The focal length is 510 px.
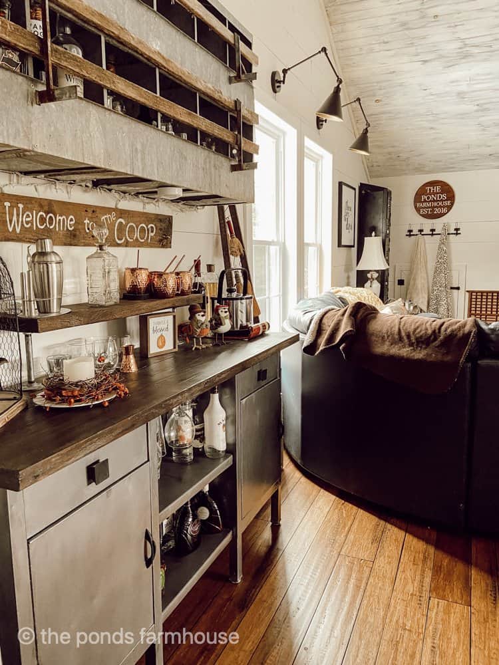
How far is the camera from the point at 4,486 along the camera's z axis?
98cm

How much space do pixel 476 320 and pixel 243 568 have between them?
1461 mm

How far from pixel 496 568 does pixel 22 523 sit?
6.43 feet

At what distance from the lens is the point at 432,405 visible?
2.37 metres

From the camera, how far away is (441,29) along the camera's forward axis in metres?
4.23

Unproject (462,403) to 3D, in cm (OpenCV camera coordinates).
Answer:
(96, 32, 231)

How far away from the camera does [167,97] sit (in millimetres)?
1997

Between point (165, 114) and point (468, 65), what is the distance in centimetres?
394

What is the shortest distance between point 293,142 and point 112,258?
2430mm

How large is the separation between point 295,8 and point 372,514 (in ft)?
11.0

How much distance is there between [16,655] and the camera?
106 cm

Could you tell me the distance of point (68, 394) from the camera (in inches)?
54.2

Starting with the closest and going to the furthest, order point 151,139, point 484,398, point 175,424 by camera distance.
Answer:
1. point 151,139
2. point 175,424
3. point 484,398

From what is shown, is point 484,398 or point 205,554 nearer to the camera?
point 205,554

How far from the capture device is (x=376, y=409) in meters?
2.53

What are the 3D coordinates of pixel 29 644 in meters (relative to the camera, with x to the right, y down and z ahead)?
(-0.46, 0.65, 1.07)

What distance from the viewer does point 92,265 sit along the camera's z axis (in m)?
1.71

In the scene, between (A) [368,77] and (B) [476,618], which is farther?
(A) [368,77]

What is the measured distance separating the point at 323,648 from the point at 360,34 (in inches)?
179

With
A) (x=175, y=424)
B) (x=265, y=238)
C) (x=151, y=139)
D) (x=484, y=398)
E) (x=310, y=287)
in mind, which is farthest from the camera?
(x=310, y=287)

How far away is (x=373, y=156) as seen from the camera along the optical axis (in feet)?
19.5

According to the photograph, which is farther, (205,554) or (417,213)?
(417,213)

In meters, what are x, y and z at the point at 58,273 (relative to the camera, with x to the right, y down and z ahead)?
(-0.54, -0.17, 1.46)
